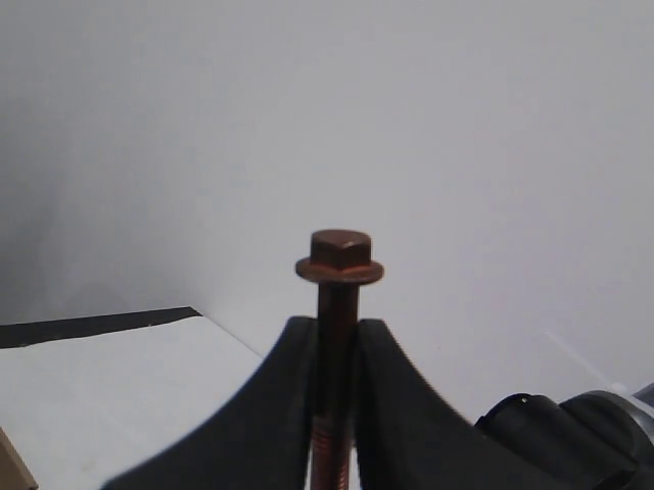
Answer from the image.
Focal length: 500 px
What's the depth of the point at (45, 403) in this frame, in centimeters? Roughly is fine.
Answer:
49 centimeters
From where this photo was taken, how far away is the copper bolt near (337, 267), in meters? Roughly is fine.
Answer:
0.11 meters
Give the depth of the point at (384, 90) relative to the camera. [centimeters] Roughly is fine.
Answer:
77 centimeters
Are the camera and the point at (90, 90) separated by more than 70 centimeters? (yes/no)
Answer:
yes
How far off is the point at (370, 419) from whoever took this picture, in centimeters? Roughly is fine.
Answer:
9 centimeters
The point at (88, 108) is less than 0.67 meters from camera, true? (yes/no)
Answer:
no
